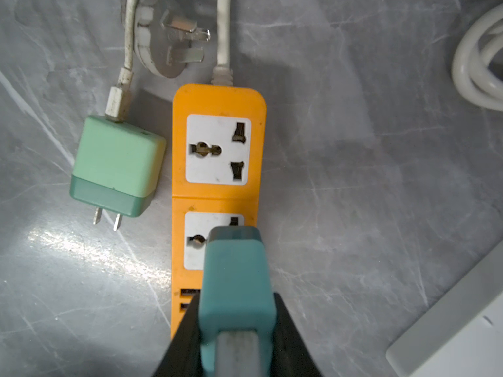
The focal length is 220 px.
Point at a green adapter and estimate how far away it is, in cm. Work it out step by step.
Location: (120, 151)
Opposite edges: (107, 209), (127, 123)
Apparent span = sqrt((127 - 107)**2 + (209 - 123)**2) = 88 px
True span ~ 4.8 cm
Depth = focal length * true span / apparent span = 220 * 4.8 / 88 = 12.0 cm
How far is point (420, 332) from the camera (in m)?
0.18
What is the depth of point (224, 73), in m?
0.13
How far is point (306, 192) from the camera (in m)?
0.16
